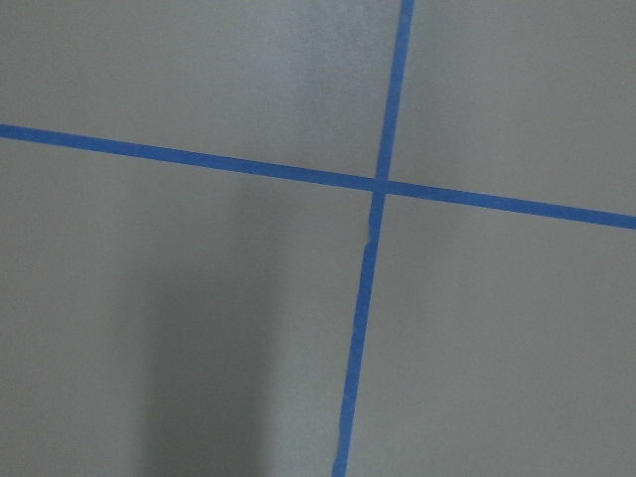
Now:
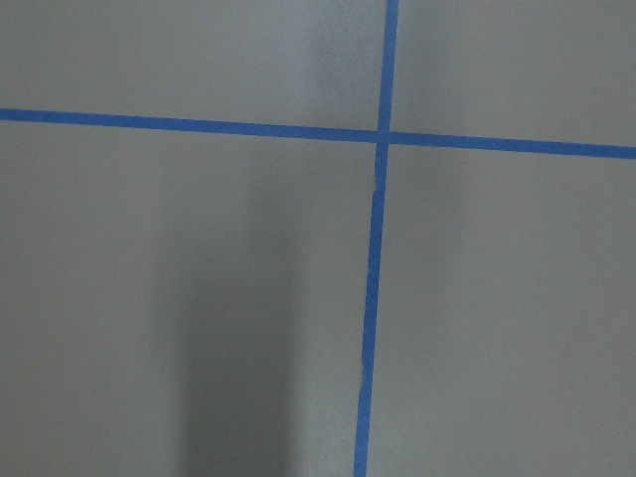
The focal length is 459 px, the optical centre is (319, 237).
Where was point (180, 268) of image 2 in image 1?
[145, 314]
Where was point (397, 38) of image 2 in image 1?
[404, 78]
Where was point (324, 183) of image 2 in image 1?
[312, 230]
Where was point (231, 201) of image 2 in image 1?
[207, 242]
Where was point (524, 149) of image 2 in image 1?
[529, 211]
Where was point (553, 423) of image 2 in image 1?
out of view
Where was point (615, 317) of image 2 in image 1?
[609, 397]
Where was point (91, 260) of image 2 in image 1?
[45, 298]
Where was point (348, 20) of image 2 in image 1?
[351, 53]
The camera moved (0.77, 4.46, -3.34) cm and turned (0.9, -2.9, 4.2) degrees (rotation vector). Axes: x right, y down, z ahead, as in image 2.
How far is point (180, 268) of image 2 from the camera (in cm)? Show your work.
Match in image 1: (145, 314)
Lens distortion: small
Corrected for the turn = (145, 314) rotated by (-0.9, 2.9, -4.2) degrees = (177, 332)
Parallax in y = 332 − 268 = 64 px
Pixels from centre = 332 − 237 = 95 px
Depth = (focal length × move down − pixels from centre × move ahead) ÷ parallax = (459 × 4.46 − 95 × (-3.34)) ÷ 64 = (2047.14 − (-317.3)) ÷ 64 = 2364.44 ÷ 64 = 36.9 cm
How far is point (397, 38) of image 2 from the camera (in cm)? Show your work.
Match in image 1: (404, 78)
Lens distortion: small
Corrected for the turn = (404, 78) rotated by (-0.9, 2.9, -4.2) degrees = (416, 78)
Parallax in y = 78 − 38 = 40 px
Pixels from centre = 78 − 237 = -159 px
Depth = (focal length × move down − pixels from centre × move ahead) ÷ parallax = (459 × 4.46 − (-159) × (-3.34)) ÷ 40 = (2047.14 − 531.06) ÷ 40 = 1516.08 ÷ 40 = 37.9 cm
